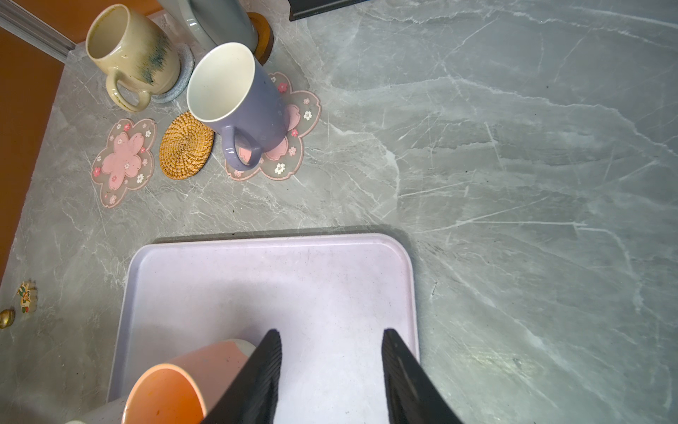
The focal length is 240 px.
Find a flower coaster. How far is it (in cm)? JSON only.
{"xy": [123, 164], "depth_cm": 40.6}
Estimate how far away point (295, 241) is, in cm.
27.4
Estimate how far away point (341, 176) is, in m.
0.282
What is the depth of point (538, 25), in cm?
24.8
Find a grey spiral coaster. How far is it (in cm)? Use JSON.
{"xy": [187, 60], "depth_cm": 40.7}
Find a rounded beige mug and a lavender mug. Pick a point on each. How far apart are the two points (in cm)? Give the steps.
Rounded beige mug: pixel (128, 46), depth ≈ 32.0 cm
Lavender mug: pixel (236, 74), depth ≈ 28.3 cm
Difference across the image ≈ 17.0 cm
Depth difference = 32.0 - 28.3 = 3.7 cm
Distance = √(difference across the image² + depth difference²) = √(17.0² + 3.7²) = 17.4 cm
